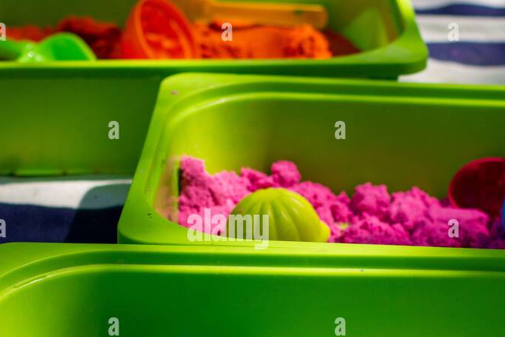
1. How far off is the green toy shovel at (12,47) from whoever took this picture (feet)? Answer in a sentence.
It's roughly 4.4 ft from the lens.
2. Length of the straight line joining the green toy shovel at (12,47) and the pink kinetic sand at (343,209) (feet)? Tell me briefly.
Best guess: 0.9 ft.
